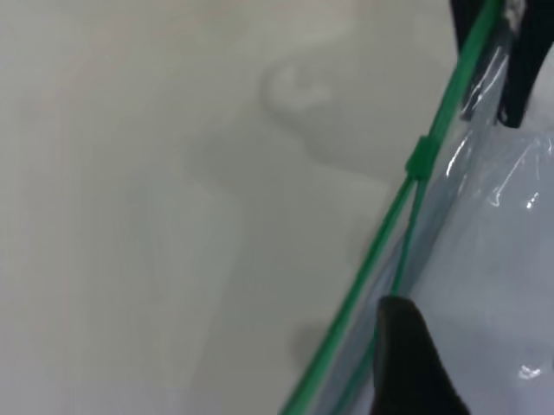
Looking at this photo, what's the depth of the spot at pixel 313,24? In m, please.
That's 0.357 m.
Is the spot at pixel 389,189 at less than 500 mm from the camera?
yes
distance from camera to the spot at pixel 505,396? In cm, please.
Its depth is about 25.3 cm.
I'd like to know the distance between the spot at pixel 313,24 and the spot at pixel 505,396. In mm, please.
Just about 252 mm.
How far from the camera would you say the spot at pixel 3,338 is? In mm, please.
The depth is 319 mm.
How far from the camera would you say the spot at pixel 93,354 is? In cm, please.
The camera is 30.7 cm from the spot at pixel 93,354.
